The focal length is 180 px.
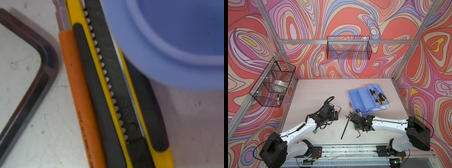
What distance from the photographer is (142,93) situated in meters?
0.101

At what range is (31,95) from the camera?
12.4cm

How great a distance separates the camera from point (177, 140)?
0.359 ft

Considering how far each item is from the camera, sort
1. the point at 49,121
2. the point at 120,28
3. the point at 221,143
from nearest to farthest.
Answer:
the point at 120,28
the point at 221,143
the point at 49,121

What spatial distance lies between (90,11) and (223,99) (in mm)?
96

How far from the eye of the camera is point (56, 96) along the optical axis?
0.127 meters

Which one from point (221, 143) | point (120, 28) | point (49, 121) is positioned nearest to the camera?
point (120, 28)

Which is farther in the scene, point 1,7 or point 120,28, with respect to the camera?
point 1,7

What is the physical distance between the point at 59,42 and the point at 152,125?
0.232ft

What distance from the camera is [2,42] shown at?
0.137m

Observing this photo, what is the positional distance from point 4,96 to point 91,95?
0.192 feet

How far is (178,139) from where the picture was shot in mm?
110

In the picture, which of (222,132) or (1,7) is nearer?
(222,132)

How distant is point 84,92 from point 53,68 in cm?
2.6

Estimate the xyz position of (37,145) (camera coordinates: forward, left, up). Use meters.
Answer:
(0.127, 0.047, -0.038)

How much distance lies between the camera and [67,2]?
4.71 inches

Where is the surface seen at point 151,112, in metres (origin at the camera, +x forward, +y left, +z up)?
(0.099, -0.023, -0.015)

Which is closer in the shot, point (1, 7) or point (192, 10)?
point (192, 10)

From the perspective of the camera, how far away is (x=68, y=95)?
0.126 meters

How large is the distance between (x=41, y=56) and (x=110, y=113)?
5.4cm

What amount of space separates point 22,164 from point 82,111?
0.055 meters

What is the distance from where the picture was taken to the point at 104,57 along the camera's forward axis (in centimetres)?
11.1

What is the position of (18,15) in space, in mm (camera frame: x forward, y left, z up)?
(136, 55, 38)
